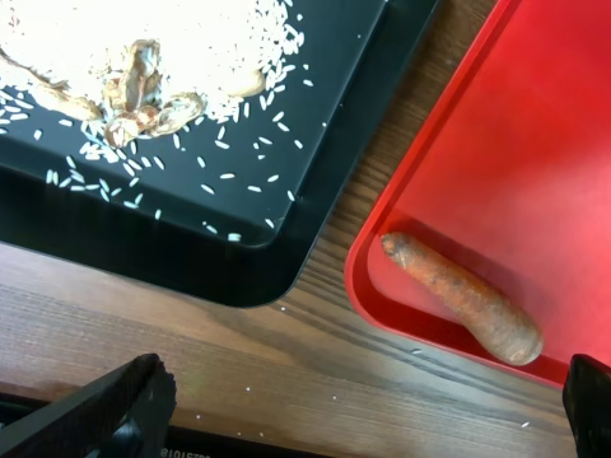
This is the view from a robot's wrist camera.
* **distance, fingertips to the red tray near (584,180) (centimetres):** 20
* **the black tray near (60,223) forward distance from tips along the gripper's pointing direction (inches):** 4
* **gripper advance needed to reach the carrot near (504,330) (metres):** 0.12
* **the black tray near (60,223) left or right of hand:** left
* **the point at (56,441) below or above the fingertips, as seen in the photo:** below
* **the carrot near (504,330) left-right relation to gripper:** right
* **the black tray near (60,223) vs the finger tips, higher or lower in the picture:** higher
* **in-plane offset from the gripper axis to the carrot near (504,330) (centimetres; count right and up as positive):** (8, -9)
